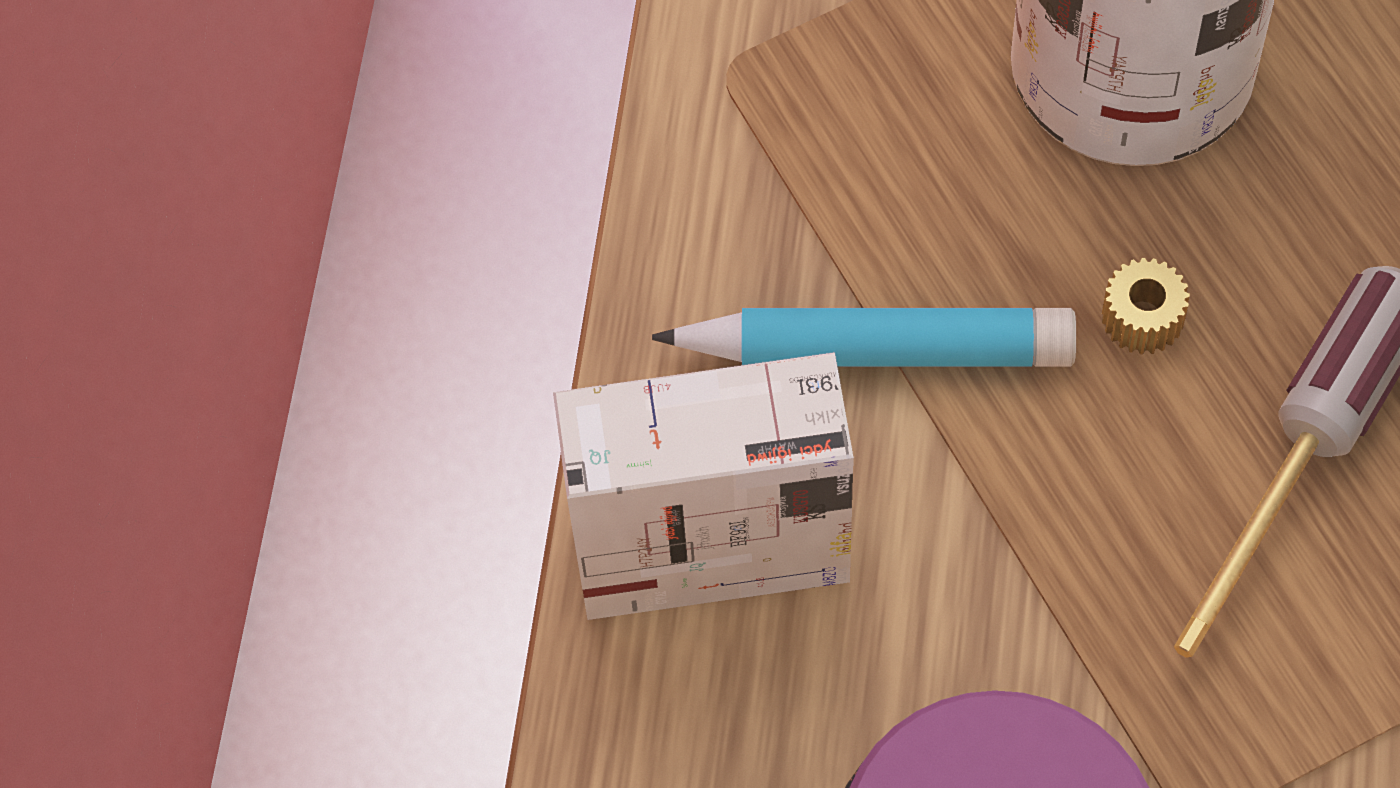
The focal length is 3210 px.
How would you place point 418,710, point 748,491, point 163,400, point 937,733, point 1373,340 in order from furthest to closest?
1. point 418,710
2. point 163,400
3. point 1373,340
4. point 748,491
5. point 937,733

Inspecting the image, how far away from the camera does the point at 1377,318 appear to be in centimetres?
91.2

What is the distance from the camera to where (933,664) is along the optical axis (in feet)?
2.947

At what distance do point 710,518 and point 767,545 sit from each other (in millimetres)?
28

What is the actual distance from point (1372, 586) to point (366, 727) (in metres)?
0.751

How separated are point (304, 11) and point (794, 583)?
2.435ft

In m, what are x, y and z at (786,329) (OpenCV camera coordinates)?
(0.025, -0.019, 0.924)

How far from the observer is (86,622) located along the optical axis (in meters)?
1.293

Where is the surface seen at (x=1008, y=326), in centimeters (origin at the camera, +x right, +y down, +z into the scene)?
(8.9, -1.9, 92.2)

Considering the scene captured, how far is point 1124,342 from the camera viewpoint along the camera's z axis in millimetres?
934

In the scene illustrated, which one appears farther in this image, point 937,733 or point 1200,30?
point 1200,30

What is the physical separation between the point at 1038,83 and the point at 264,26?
2.053 feet

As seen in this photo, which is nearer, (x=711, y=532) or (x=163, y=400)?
(x=711, y=532)

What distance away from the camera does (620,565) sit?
0.875 m

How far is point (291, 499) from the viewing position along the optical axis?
1612 millimetres

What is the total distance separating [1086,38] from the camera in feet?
2.971

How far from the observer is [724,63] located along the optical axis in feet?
3.233
